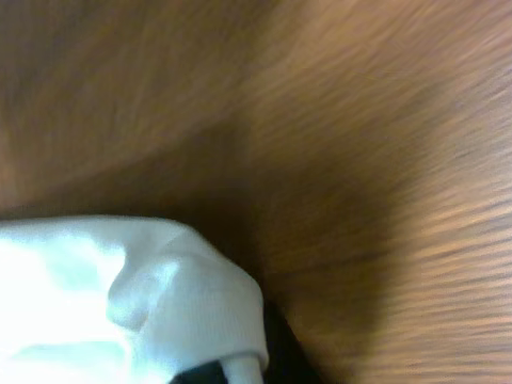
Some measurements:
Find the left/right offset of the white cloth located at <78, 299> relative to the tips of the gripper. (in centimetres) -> The lateral offset of the white cloth located at <78, 299> from the gripper fingertips is 6.1 centimeters left.
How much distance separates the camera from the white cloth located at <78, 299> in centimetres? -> Along the camera's viewing axis, the white cloth located at <78, 299> is 12.4 centimeters out.
